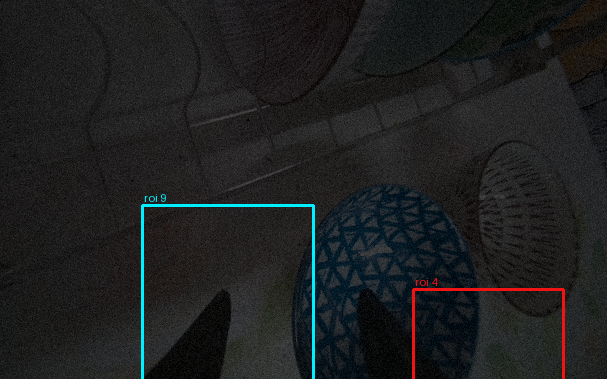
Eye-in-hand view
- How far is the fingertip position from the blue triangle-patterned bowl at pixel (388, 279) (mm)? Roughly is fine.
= 95
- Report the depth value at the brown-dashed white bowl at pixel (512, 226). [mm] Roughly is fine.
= 191
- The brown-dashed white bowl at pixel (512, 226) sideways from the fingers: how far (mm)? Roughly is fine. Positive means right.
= 197
